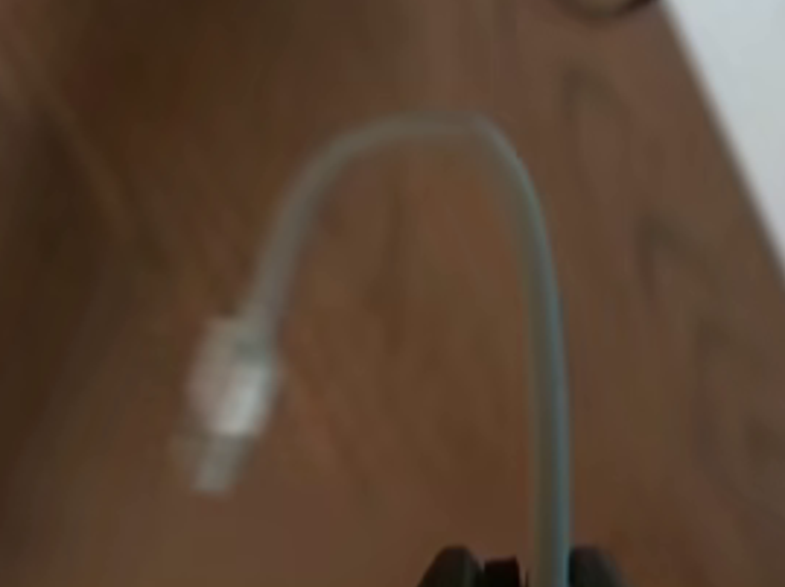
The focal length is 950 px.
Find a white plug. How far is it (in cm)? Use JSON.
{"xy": [234, 378], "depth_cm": 42.6}
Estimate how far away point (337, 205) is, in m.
0.455
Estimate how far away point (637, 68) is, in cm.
59.2
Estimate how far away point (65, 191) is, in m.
0.374
